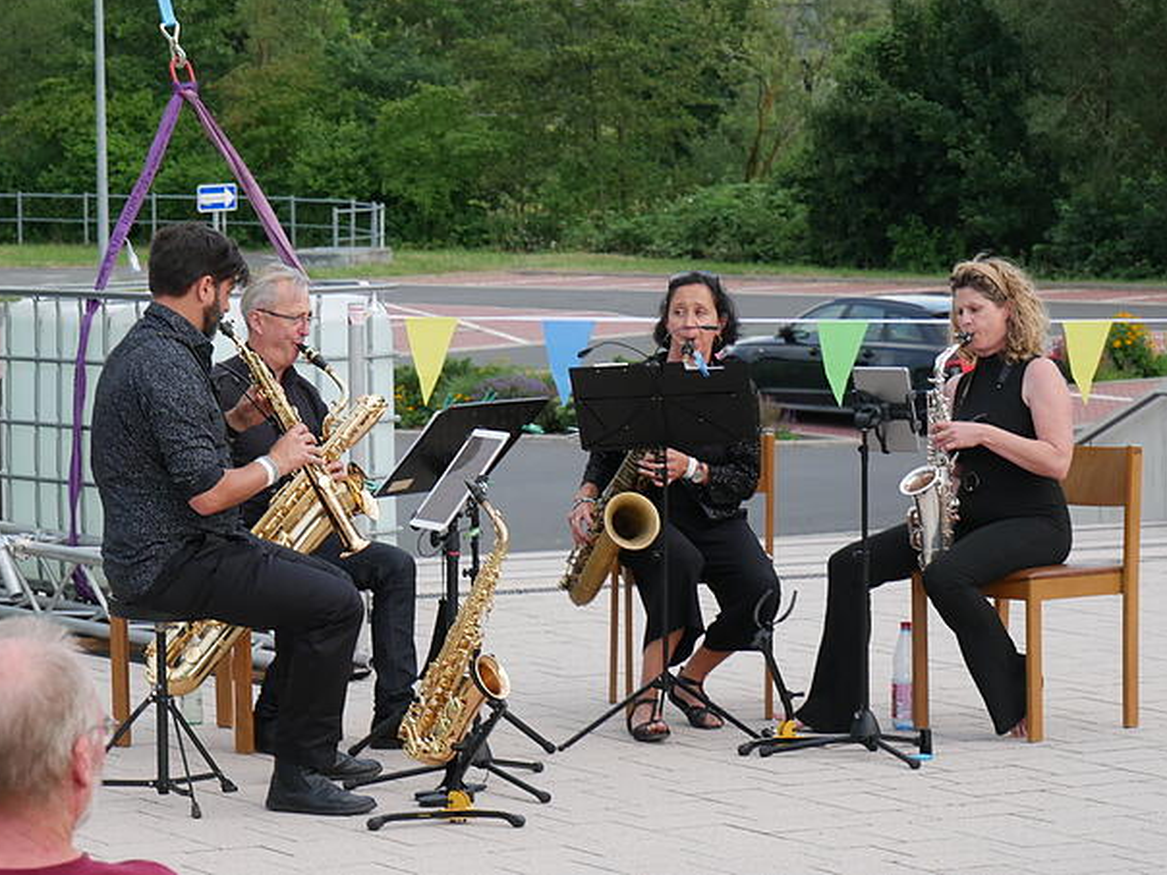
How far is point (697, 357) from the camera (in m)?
13.005
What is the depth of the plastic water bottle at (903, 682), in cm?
1317.4
